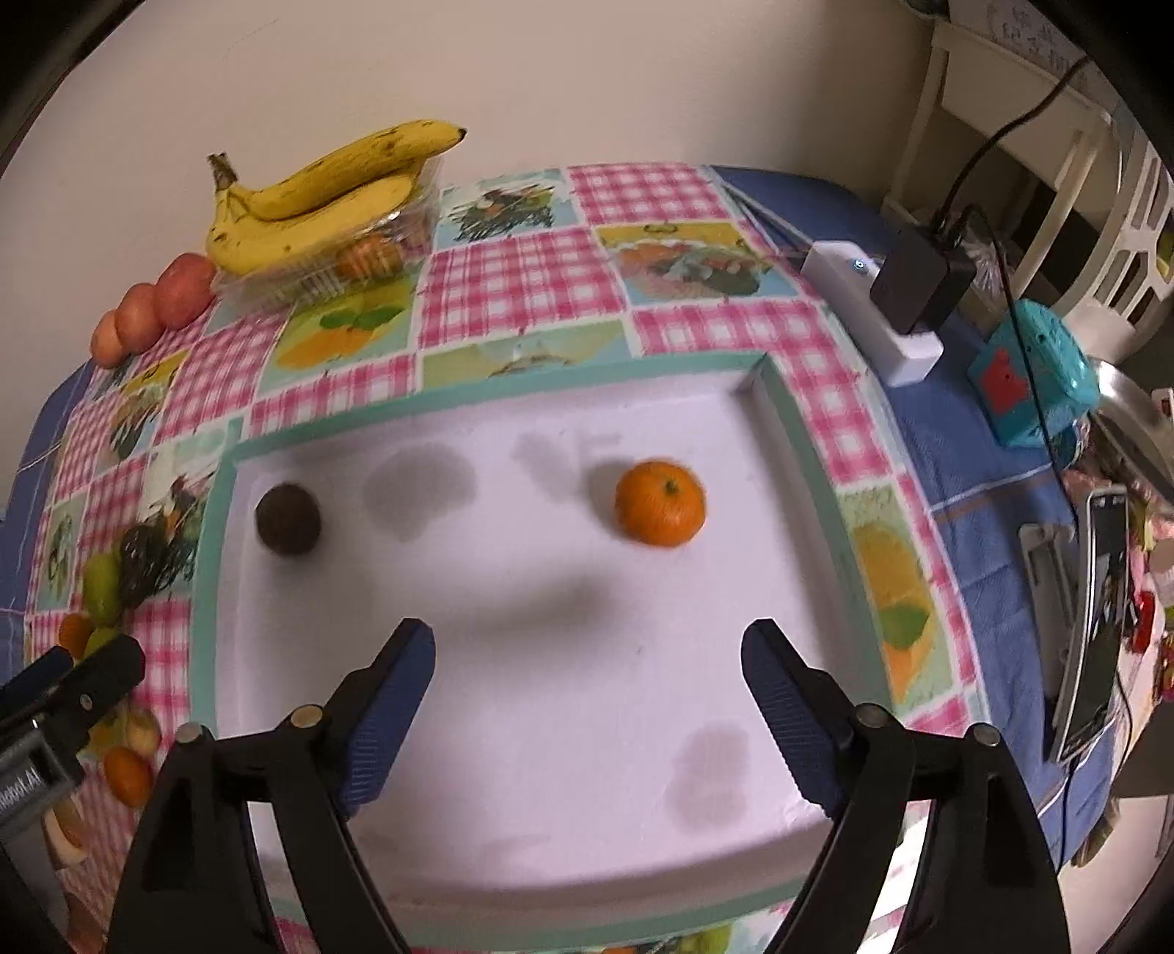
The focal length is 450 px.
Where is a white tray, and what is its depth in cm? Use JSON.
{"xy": [588, 780], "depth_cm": 14.3}
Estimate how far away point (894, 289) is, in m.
0.191
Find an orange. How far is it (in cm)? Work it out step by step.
Pixel: (658, 494)
Edges: (615, 503), (704, 503)
Span in the image = 704 − 615 = 89 px
Real span ≈ 3.3 cm
Depth = focal length × real span / span in the image = 450 × 3.3 / 89 = 16.7 cm
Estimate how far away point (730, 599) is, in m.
0.169
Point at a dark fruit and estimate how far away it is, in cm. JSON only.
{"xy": [287, 514], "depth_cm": 16.2}
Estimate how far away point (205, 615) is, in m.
0.149
